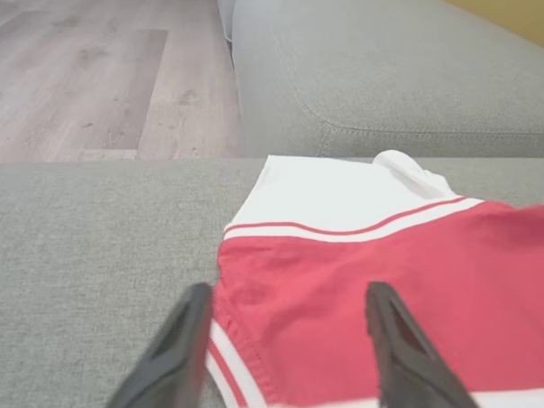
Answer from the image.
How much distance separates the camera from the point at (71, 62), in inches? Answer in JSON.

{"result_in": 65.2}

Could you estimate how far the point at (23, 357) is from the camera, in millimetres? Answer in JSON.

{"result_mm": 170}

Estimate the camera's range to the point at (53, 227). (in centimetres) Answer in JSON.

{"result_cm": 24.8}

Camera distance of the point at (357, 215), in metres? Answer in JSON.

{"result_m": 0.250}

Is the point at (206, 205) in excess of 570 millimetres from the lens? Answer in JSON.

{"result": false}

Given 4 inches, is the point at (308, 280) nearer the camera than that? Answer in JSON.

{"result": false}

